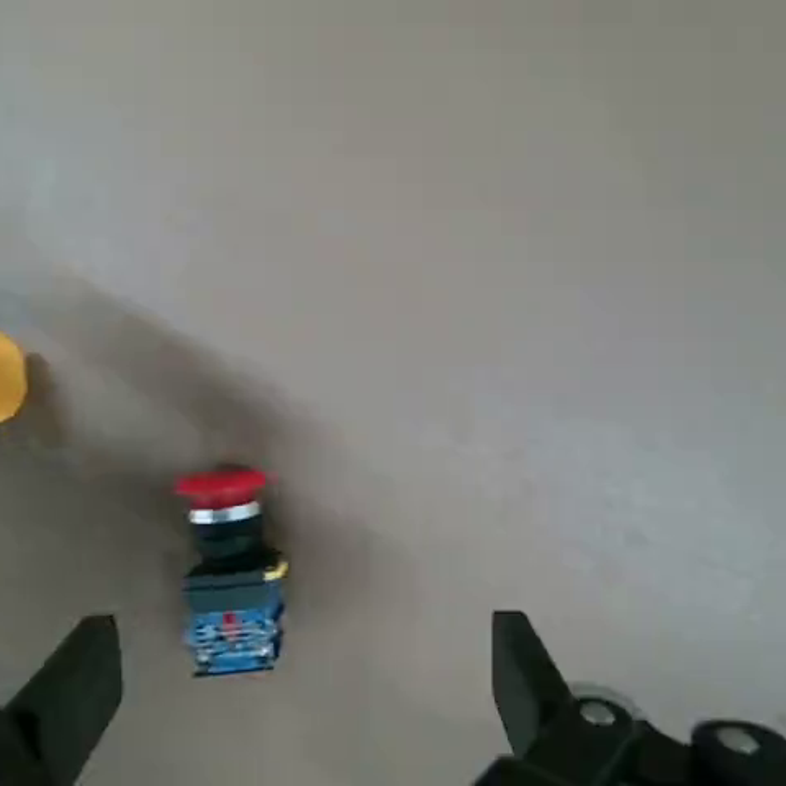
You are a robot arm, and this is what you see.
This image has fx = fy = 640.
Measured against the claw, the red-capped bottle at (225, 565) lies left.
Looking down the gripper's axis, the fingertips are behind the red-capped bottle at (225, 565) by 9.5 cm.
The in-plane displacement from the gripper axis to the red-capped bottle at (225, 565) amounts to 4.0 cm to the left and 2.5 cm down.
